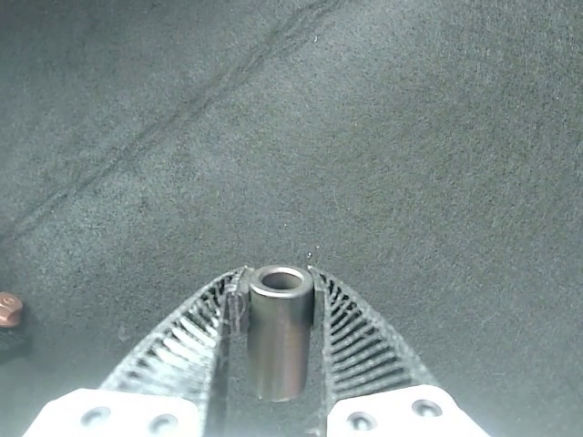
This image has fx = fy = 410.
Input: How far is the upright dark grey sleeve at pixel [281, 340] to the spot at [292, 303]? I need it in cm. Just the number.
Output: 1.3
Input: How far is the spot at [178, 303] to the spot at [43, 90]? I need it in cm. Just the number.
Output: 15.7
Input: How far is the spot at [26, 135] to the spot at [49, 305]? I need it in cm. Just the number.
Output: 10.3
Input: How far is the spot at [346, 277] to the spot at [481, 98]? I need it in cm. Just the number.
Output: 12.1
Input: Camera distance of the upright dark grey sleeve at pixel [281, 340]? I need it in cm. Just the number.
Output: 12.1
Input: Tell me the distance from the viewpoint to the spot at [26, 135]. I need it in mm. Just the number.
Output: 249
